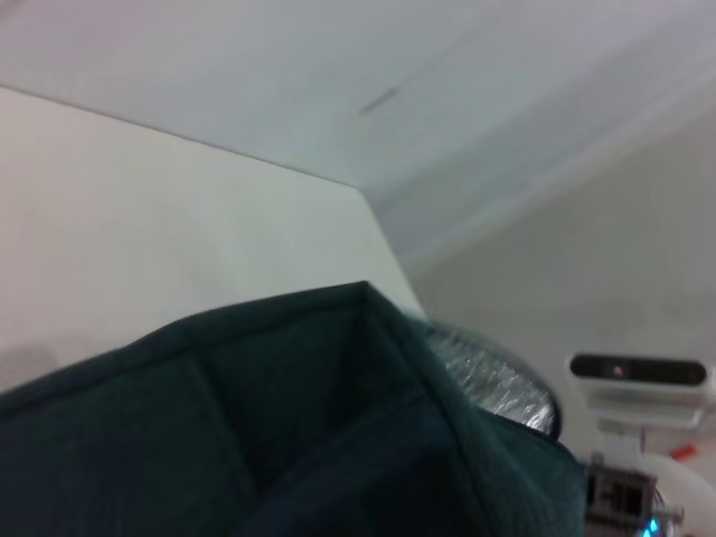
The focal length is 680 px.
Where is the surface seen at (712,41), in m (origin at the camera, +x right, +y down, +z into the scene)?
(0.493, -0.314, 0.938)

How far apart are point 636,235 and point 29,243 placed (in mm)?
1270

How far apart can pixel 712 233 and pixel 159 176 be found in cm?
118.8

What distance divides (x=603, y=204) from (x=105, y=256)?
119.9cm

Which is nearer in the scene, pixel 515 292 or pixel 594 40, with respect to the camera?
pixel 594 40

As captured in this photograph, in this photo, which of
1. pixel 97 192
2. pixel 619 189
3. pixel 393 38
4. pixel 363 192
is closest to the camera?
pixel 97 192

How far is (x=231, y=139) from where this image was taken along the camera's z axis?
0.623 m

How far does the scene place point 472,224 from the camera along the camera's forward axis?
1.424 m

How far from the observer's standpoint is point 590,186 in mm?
1413

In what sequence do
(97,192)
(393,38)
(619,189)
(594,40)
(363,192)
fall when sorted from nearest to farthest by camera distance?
(97,192) → (393,38) → (594,40) → (363,192) → (619,189)

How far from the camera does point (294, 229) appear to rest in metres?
0.683

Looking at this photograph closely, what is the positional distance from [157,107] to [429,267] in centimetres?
108.7

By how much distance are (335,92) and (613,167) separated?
952 mm

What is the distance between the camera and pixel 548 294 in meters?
1.469

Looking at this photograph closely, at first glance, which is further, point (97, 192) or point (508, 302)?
point (508, 302)

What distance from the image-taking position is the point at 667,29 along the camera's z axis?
2.708 ft

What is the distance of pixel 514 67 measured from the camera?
742mm

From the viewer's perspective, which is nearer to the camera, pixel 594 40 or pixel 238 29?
pixel 238 29

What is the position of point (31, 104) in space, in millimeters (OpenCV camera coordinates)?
(-203, -107, 438)

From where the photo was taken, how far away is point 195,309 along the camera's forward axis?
1.549 feet

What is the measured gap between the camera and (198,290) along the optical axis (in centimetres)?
48.7

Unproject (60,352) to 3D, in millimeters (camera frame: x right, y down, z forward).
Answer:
(-150, 42, 355)

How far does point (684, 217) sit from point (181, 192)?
3.753ft
